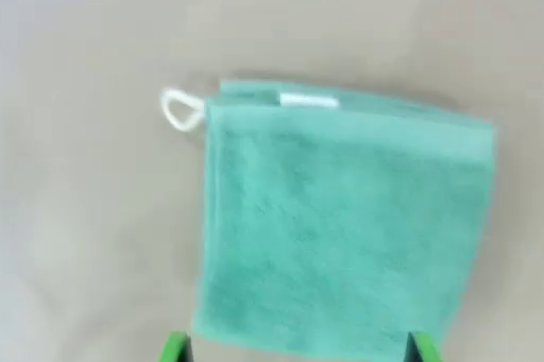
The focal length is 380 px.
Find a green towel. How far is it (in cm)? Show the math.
Position in the image: (342, 234)
Opposite edges: (204, 205), (478, 245)
Apparent size = √((478 − 204)² + (245 − 205)²) = 277 px
Actual size ≈ 18.7 cm
Depth = focal length × actual size / apparent size = 380 × 18.7 / 277 = 25.7 cm
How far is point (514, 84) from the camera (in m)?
0.200
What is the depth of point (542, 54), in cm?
18.8
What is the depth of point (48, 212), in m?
0.307
